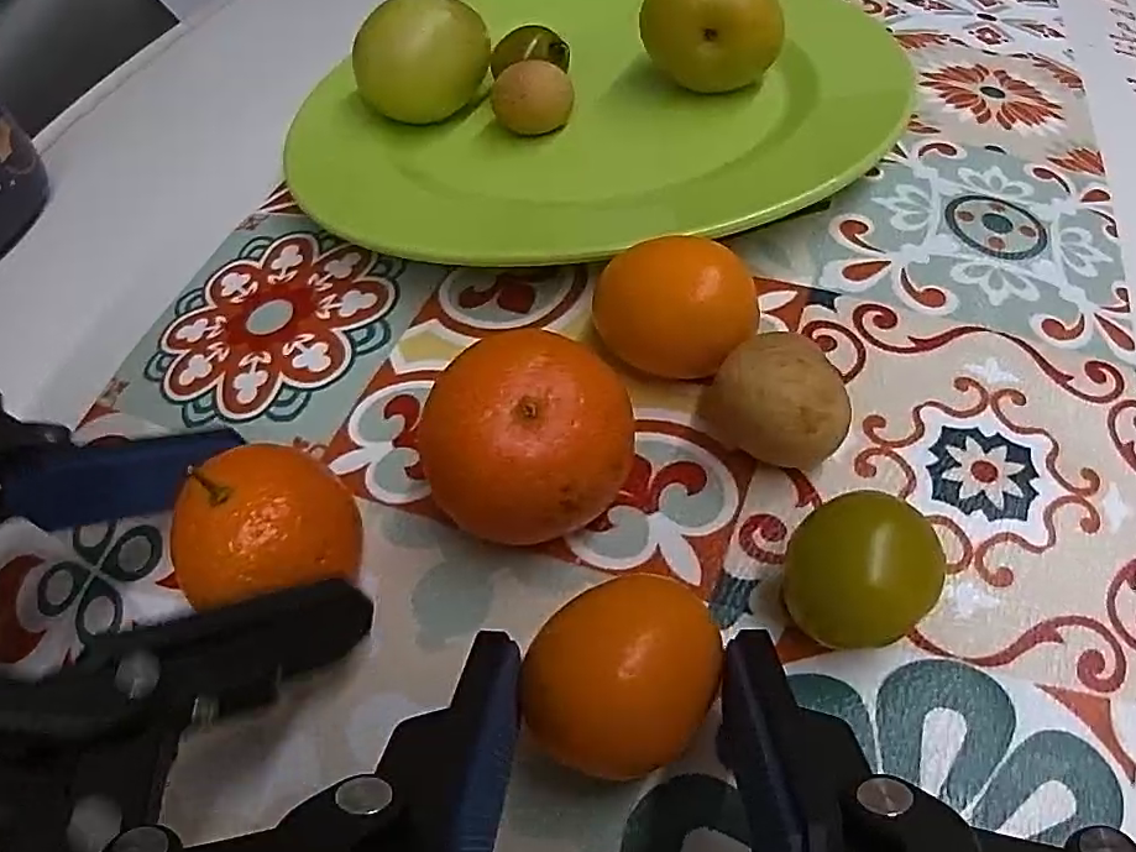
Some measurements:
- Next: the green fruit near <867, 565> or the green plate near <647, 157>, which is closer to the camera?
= green fruit
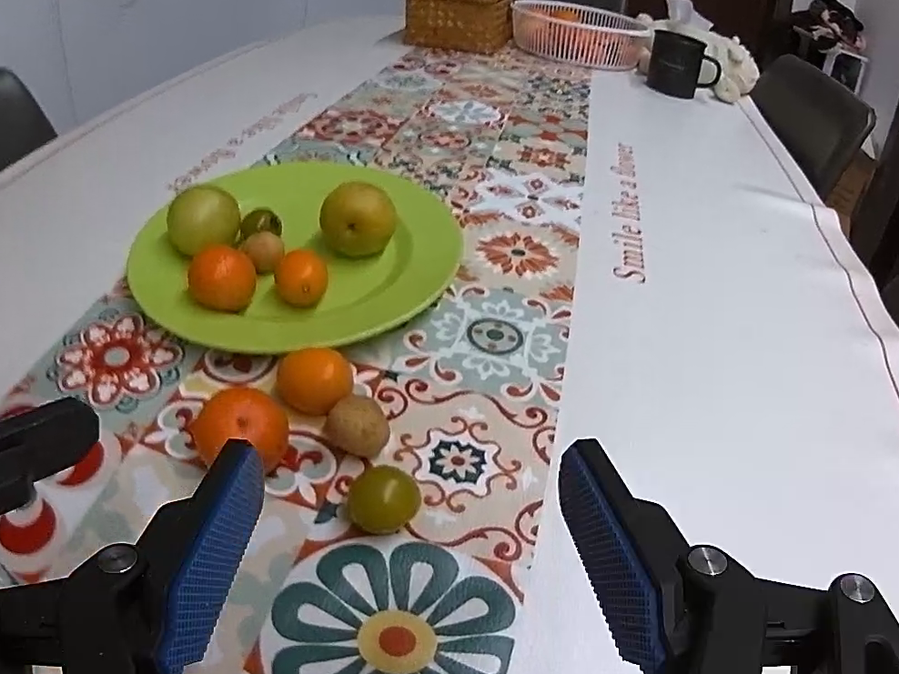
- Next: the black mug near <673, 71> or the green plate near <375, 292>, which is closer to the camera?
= green plate
